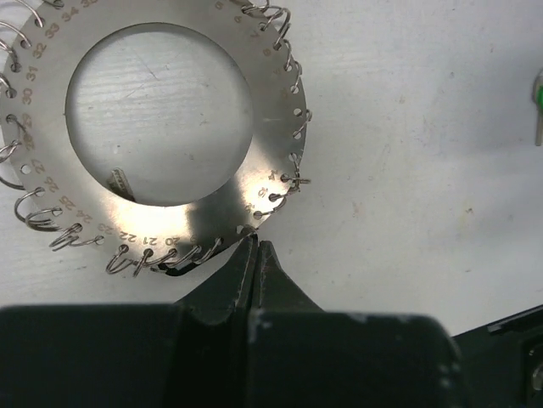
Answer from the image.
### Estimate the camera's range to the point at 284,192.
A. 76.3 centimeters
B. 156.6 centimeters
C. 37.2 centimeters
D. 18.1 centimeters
D

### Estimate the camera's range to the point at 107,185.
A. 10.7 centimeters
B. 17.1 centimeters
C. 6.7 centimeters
B

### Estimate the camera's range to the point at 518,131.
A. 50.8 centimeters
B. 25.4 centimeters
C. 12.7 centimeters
B

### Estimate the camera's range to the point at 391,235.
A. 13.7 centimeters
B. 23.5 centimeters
B

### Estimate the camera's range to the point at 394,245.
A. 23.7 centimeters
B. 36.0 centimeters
A

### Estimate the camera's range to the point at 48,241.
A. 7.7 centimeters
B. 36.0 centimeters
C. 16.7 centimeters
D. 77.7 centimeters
C

